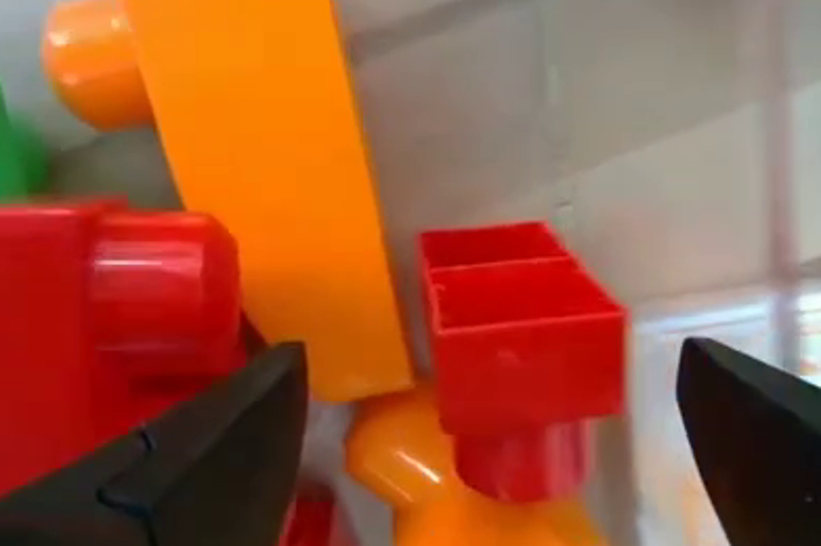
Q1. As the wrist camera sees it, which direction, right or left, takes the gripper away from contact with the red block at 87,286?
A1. right

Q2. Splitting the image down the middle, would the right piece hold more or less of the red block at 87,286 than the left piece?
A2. less

